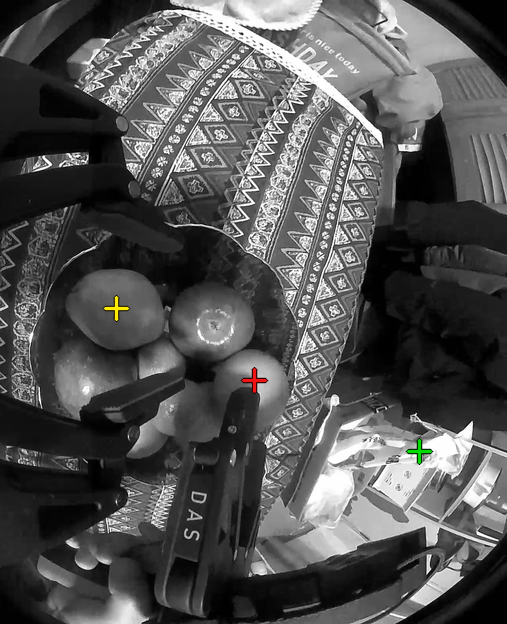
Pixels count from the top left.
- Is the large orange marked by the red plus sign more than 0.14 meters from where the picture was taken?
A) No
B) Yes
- B) Yes
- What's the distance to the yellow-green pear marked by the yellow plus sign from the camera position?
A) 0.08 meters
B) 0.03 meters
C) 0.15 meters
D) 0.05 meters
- C) 0.15 meters
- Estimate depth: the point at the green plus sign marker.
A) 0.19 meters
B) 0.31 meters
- B) 0.31 meters
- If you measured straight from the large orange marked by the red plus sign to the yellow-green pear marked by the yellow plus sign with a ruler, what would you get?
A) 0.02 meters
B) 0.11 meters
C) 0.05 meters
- B) 0.11 meters
